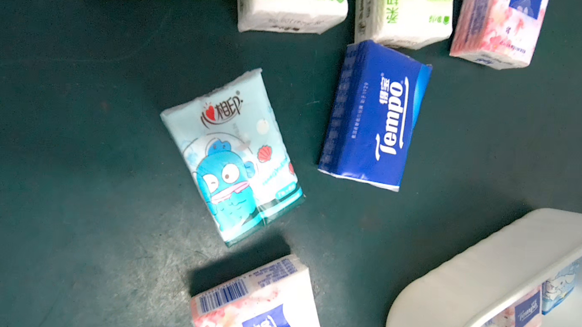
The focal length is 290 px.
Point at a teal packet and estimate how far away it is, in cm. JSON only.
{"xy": [223, 128], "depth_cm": 13.4}
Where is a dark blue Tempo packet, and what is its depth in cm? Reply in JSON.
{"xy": [383, 81], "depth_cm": 16.0}
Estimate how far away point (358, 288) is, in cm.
22.8
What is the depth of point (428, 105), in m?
0.208
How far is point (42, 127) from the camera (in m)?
0.134
